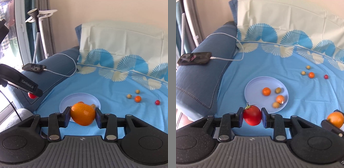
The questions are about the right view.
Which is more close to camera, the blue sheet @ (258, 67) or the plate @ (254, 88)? Should be the plate.
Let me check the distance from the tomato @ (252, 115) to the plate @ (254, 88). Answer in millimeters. My estimate is 318 millimeters.
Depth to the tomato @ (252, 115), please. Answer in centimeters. I'd estimate 13.1 centimeters.
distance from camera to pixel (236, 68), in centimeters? About 53.7 centimeters.
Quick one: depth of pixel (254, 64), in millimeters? That's 569 millimeters.
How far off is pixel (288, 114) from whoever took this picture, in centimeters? The depth is 38.0 centimeters.
